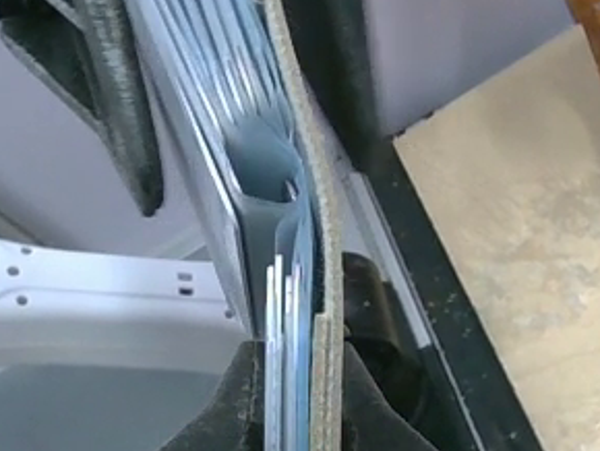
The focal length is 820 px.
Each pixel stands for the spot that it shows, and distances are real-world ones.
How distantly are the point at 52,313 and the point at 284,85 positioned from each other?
339 millimetres

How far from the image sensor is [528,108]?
67.3 centimetres

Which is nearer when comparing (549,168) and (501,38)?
(549,168)

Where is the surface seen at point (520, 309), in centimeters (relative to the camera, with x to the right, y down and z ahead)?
(15.7, 6.0, 57.4)

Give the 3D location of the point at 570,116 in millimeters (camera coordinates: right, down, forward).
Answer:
(214, -85, 646)

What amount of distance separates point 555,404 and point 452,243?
164 mm

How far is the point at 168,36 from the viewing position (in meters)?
0.12

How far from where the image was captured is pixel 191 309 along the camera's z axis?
1.442ft

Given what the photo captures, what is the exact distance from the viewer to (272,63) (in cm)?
10.8

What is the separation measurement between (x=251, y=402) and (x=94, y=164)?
0.66m

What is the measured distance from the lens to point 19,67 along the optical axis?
65.6 cm

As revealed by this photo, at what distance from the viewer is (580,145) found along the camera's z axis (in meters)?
0.62

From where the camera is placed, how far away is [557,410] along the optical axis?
1.700 ft

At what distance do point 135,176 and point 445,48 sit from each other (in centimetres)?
62.8

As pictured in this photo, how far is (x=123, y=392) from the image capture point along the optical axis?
73.6cm

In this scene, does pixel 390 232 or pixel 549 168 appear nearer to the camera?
pixel 549 168

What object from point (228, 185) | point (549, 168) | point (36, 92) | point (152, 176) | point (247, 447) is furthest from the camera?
point (36, 92)

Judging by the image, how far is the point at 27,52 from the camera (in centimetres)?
18.7

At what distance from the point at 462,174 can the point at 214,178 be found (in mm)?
577

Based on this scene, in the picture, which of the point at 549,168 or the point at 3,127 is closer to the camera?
the point at 549,168

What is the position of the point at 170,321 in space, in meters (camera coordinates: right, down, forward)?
(-0.069, 0.052, 0.436)

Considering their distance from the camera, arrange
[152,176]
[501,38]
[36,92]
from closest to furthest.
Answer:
[152,176] → [36,92] → [501,38]

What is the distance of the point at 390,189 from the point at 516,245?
0.473 ft
